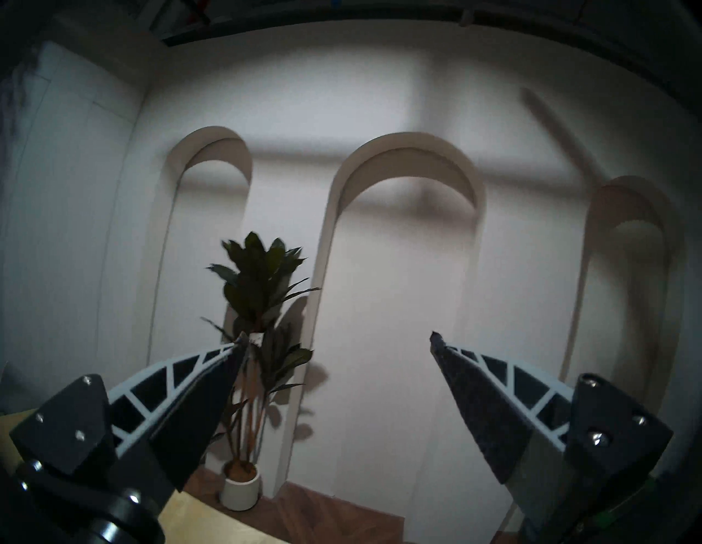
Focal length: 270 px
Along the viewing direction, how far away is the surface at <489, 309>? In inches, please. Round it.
48 in, roughly.

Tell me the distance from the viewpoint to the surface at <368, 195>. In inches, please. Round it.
It's 62 in away.

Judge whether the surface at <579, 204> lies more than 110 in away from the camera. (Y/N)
N

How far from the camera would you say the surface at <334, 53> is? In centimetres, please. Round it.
It's 147 cm away.

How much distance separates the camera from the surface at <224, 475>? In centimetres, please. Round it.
Estimated at 130 cm.

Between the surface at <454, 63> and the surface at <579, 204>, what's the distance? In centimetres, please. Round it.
That's roughly 100 cm.

